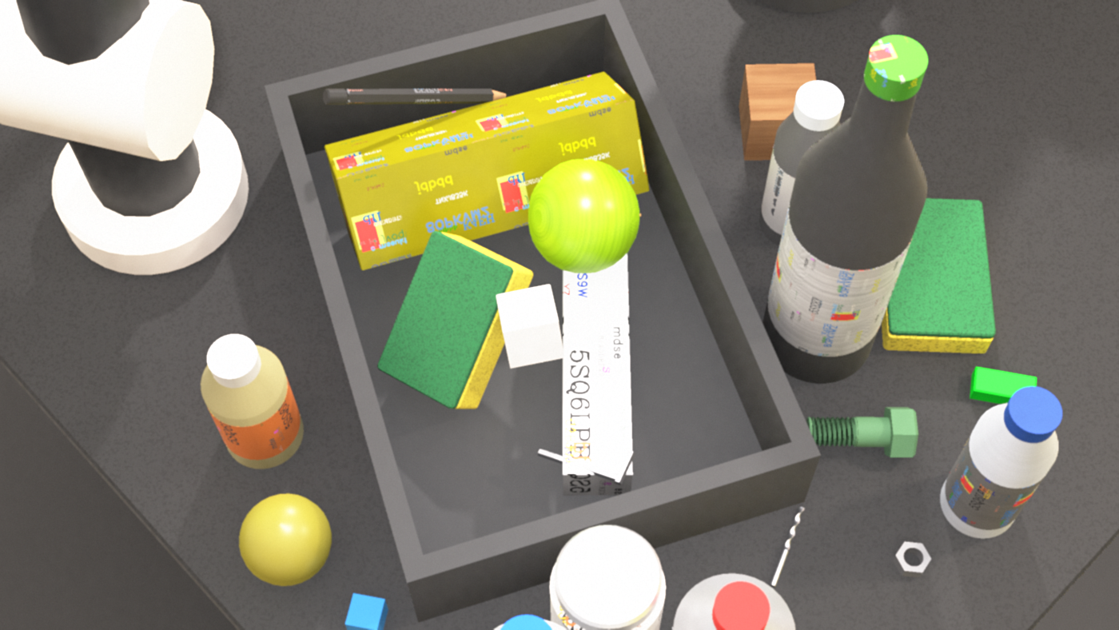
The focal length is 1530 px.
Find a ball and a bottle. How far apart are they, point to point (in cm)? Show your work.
Ball: pixel (285, 540), depth ≈ 92.3 cm
Bottle: pixel (850, 225), depth ≈ 86.6 cm
Gap across the image ≈ 38.0 cm
Depth gap = 92.3 - 86.6 = 5.7 cm
Distance = sqrt(gap across the image^2 + depth gap^2) = sqrt(38.0^2 + 5.7^2) = 38.4 cm
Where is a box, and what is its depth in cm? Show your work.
Pixel: (477, 165)
Edges: (342, 208), (638, 127)
Size in pixels = sqrt((638 - 342)^2 + (208 - 127)^2) = 307 px
True size ≈ 20.7 cm
Depth = focal length * true size / size in pixels = 1530 * 20.7 / 307 = 103.2 cm
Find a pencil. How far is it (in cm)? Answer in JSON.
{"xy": [410, 96], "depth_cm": 103.9}
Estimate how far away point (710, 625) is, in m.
0.828
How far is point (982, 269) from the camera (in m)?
1.042
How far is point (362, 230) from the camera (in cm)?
101.5
